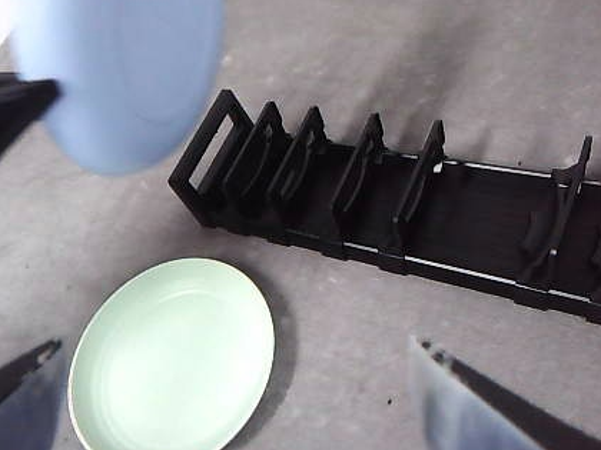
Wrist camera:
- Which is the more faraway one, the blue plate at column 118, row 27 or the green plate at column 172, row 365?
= green plate
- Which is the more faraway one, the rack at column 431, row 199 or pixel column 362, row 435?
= rack at column 431, row 199
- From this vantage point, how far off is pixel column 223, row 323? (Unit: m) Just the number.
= 0.582
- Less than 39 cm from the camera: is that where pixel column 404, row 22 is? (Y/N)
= N
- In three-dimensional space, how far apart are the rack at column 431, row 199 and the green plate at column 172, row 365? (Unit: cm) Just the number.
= 27.6
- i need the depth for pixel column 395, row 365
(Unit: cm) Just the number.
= 51.9
